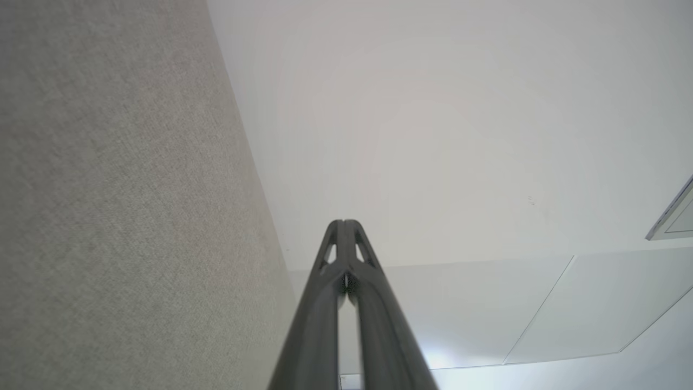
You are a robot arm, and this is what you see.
> How far is the spot at pixel (222, 274) away from the spot at pixel (133, 164)? (in meters) Use a full sentence.
distance from the spot at pixel (222, 274) to the spot at pixel (133, 164) is roughly 0.134 m
> Need depth of the spot at pixel (107, 252) from the camera. (in meters) Use a full sentence.
The distance from the camera to the spot at pixel (107, 252) is 0.144 m.
> From the camera, how far is the spot at pixel (135, 89)? (in meters) Use a full sentence.
The spot at pixel (135, 89) appears at a camera distance of 0.170 m.
> Could you check which is nearer to the camera, the spot at pixel (133, 164) or the spot at pixel (222, 274)? Use a full sentence.
The nearer to the camera, of the spot at pixel (133, 164) and the spot at pixel (222, 274), is the spot at pixel (133, 164).
> depth from camera for the spot at pixel (229, 343)
(in meters) Use a full sentence.
The z-distance from the camera to the spot at pixel (229, 343) is 0.259 m.
> distance camera the spot at pixel (154, 14)
(in meters) Use a full sentence.
The distance between the lens and the spot at pixel (154, 14) is 0.191 m.
> What's the depth to the spot at pixel (182, 102)? (in meters) Use a full sentence.
Along the camera's viewing axis, the spot at pixel (182, 102) is 0.219 m out.
